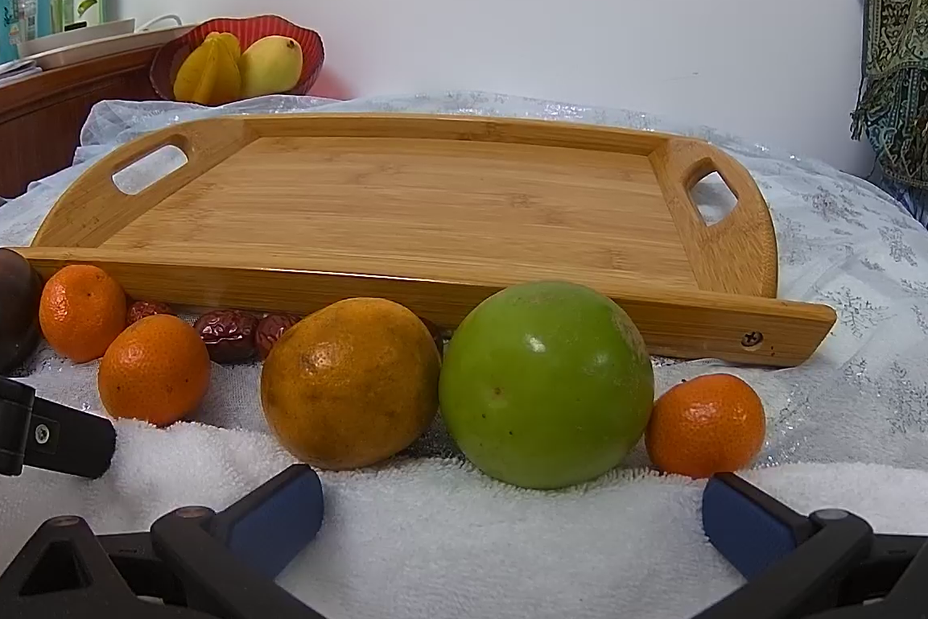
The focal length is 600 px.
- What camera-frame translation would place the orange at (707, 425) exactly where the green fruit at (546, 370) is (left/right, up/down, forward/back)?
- left: 4.4 centimetres, up: 1.6 centimetres, back: 1.3 centimetres
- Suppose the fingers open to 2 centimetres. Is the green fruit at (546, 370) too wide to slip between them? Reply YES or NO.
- YES
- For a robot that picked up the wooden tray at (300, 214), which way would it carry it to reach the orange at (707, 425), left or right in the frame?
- right
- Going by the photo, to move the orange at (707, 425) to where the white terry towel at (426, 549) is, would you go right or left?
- left
